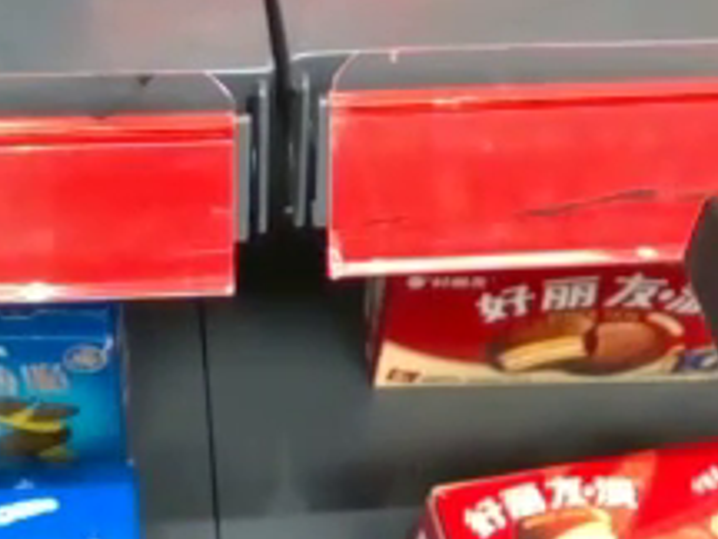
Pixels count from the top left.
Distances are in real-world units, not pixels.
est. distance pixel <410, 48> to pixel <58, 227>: 3 in
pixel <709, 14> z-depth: 10 in
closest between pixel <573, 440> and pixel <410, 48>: Pixel <410, 48>
